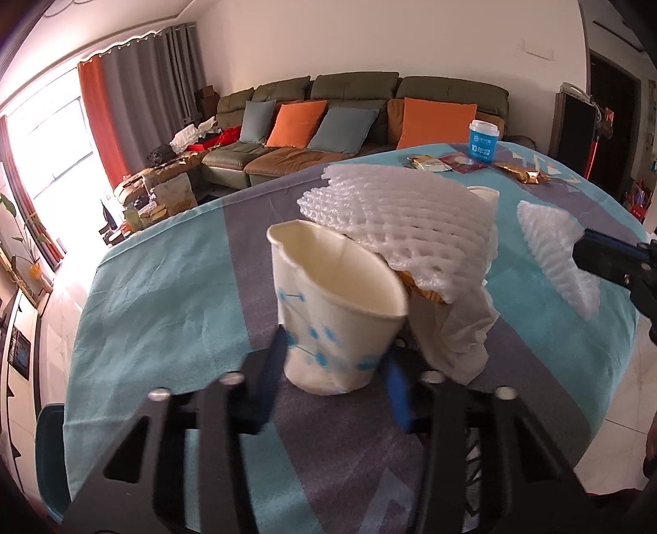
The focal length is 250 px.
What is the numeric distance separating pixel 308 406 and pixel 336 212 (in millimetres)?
103

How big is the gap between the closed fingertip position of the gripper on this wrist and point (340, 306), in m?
0.053

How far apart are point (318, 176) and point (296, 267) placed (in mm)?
277

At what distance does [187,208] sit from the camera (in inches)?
36.00

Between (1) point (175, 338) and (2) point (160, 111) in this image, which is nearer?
(1) point (175, 338)

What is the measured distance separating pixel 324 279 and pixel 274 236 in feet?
0.094

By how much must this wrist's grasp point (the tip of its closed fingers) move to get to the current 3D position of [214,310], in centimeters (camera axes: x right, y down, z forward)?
(-9.1, 0.0, 5.1)

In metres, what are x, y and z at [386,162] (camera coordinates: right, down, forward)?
(0.086, -0.161, 0.365)

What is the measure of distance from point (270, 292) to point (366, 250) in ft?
0.385

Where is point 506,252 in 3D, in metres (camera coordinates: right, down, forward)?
(0.170, -0.013, 0.203)

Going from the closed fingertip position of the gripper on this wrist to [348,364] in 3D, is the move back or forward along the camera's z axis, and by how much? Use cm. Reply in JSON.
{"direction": "back", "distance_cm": 3.3}

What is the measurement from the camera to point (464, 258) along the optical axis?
8.4cm

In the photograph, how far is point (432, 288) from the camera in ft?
0.271

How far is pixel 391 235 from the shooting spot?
91 mm

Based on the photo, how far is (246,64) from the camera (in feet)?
6.745

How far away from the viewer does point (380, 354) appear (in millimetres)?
94

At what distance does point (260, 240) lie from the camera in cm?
24.4

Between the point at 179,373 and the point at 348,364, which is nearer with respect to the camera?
the point at 348,364

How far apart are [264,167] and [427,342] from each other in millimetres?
1511

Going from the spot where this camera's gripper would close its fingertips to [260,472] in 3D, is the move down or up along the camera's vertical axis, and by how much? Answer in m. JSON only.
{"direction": "down", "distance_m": 0.072}

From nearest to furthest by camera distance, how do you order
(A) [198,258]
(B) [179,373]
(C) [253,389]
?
(C) [253,389], (B) [179,373], (A) [198,258]

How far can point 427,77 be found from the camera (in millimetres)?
1178

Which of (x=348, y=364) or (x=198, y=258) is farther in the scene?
(x=198, y=258)

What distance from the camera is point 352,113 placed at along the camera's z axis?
1402 millimetres

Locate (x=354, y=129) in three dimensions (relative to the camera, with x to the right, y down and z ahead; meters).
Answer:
(0.144, -0.843, 1.400)

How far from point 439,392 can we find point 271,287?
0.507 feet

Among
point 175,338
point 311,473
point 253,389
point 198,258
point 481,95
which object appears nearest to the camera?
point 253,389
